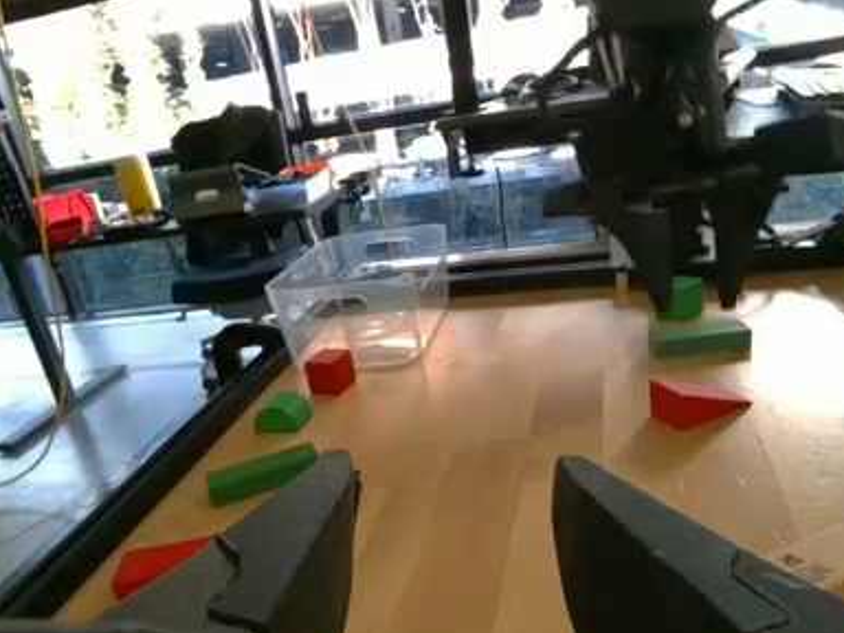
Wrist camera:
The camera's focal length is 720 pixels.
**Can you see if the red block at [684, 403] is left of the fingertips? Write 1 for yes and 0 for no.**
0

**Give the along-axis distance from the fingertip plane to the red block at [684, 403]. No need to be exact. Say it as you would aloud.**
thirty-three centimetres

